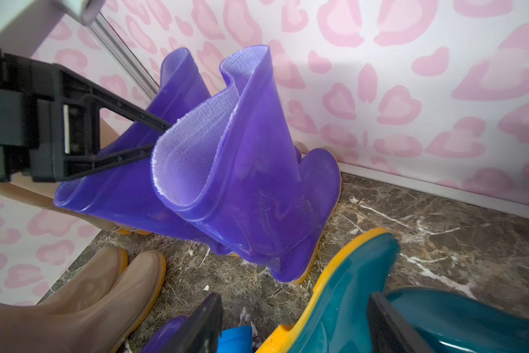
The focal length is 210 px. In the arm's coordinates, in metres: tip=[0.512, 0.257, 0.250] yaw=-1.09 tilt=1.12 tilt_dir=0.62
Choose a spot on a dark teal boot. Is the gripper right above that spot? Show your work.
Dark teal boot: pixel (335, 304)
Where the gripper would land: (335, 331)
Gap right in the picture ≈ 0.003 m
Gap up in the picture ≈ 0.023 m
Picture right, in the arm's axes = (cos(yaw), sin(yaw)) = (cos(-1.09), sin(-1.09)) = (0.462, -0.887)
Picture up, in the arm's axes = (-sin(yaw), cos(yaw)) = (0.887, 0.462)
Move = gap right × picture right + gap up × picture up = 0.003 × (0.462, -0.887) + 0.023 × (0.887, 0.462) = (0.022, 0.008) m
Goal = tip + move = (0.512, 0.257) + (0.022, 0.008) = (0.534, 0.265) m
Distance to move = √(0.022² + 0.008²) = 0.023 m
Lined up (within 0.02 m)? 0.023 ≥ 0.02, so no
